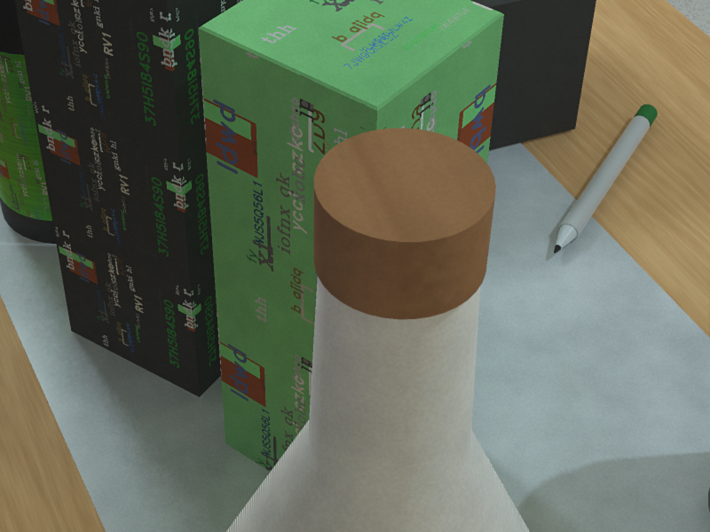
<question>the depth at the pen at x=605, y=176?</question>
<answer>0.692 m.</answer>
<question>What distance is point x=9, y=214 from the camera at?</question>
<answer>I'd say 0.661 m.</answer>
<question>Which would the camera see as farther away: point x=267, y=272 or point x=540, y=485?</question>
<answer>Point x=540, y=485 is the more distant one.</answer>
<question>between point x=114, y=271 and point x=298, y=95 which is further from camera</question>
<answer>Point x=114, y=271 is farther.</answer>
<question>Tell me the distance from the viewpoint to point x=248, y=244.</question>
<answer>Somewhere near 0.477 m.</answer>
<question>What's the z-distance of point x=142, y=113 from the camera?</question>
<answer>The depth is 0.494 m.</answer>
